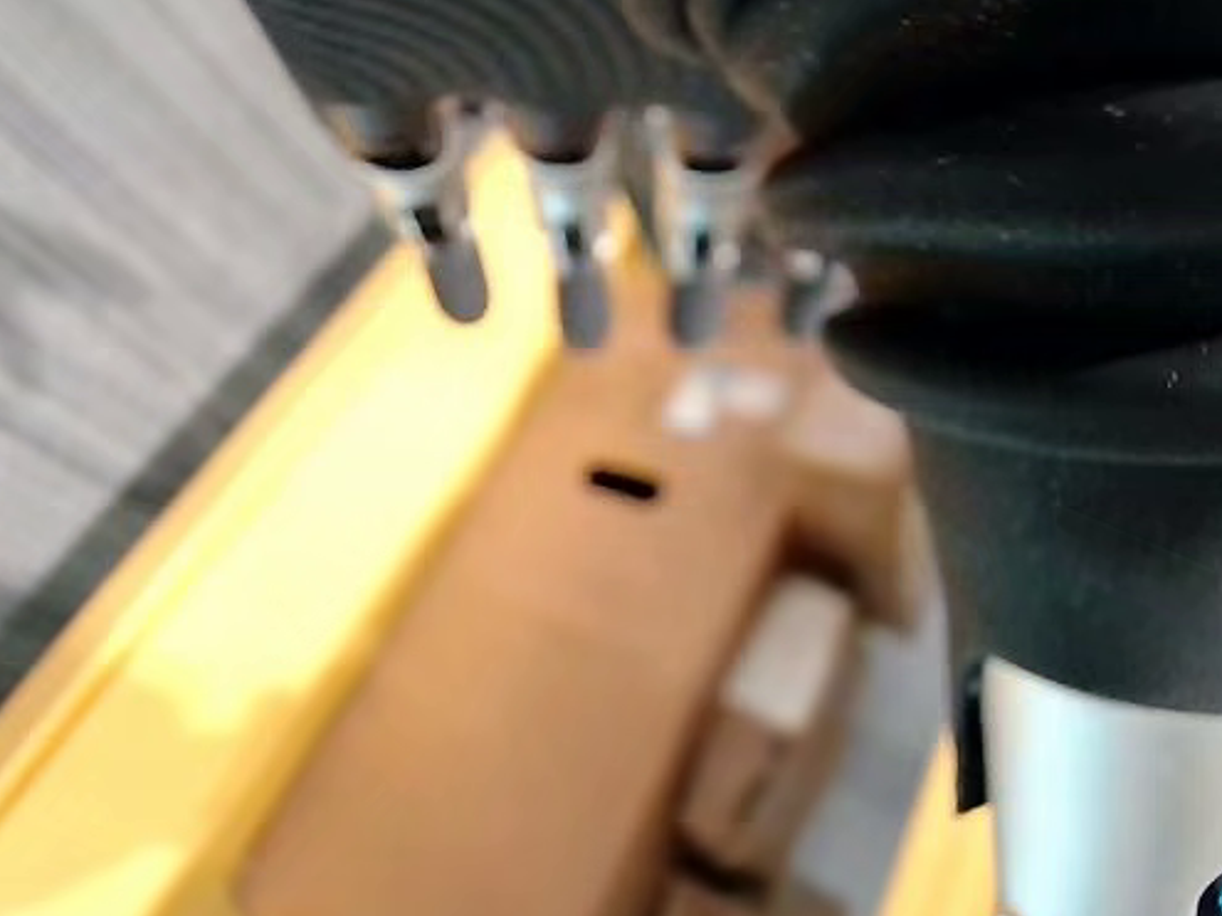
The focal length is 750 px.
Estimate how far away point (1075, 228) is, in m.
0.048
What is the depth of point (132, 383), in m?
0.623
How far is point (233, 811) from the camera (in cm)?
56.5
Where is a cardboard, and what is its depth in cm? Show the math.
Location: (766, 756)
Edge pixels: (723, 868), (831, 586)
Size in pixels = √((831 - 723)² + (868 - 586)²) = 302 px
Real size ≈ 19.8 cm
Distance from the camera = focal length × real size / size in pixels = 750 × 19.8 / 302 = 49.2 cm
